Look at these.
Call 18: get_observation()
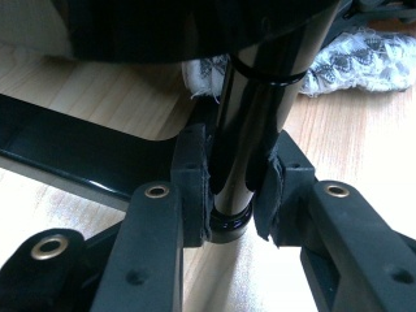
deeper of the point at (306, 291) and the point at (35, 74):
the point at (35, 74)
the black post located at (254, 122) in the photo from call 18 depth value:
2.6 inches
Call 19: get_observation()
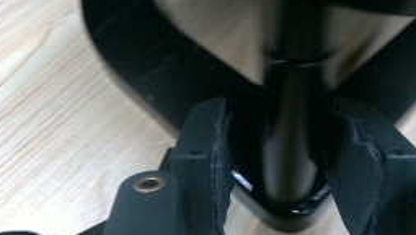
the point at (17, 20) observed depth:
8.8 inches
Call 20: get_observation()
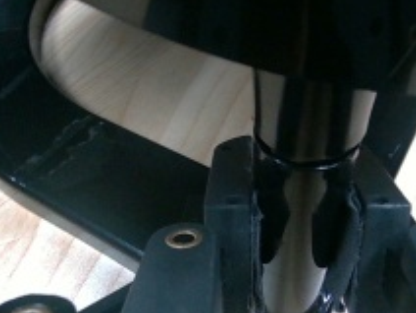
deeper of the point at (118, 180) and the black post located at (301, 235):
the point at (118, 180)
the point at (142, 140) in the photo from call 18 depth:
5.0 inches
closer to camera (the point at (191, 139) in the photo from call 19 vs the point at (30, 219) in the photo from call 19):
the point at (191, 139) in the photo from call 19
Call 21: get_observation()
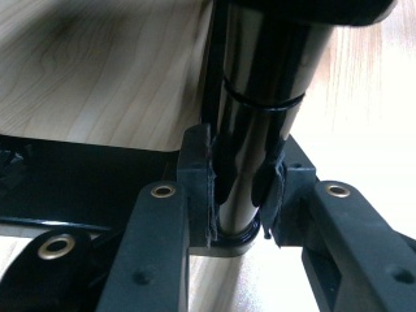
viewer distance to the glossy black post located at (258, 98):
2.3 inches
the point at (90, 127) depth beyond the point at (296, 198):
2.5 inches
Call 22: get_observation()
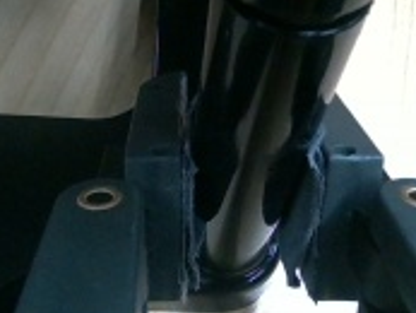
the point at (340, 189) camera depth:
3.2 inches
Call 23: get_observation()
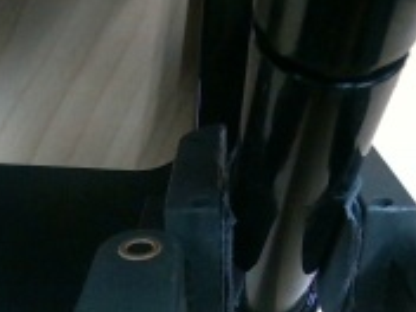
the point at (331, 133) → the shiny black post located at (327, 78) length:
0.3 inches
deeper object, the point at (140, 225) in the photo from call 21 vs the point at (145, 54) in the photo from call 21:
the point at (145, 54) in the photo from call 21
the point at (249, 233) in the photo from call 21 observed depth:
4.1 inches
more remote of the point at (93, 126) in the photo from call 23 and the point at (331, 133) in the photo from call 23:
the point at (93, 126) in the photo from call 23
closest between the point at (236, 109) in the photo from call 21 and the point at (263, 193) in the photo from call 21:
the point at (236, 109) in the photo from call 21
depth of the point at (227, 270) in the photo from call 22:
3.9 inches
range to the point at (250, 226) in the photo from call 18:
4.6 inches
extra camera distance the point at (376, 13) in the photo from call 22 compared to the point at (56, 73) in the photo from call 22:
0.9 inches
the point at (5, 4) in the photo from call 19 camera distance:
9.3 inches
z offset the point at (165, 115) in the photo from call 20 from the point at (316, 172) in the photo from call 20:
4.1 inches
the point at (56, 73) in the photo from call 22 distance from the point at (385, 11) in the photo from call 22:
4.0 inches
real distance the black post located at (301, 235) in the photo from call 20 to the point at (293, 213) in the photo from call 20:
0.2 inches
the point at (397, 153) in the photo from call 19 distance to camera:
2.8 inches
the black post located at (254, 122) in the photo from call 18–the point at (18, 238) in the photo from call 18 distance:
3.9 inches
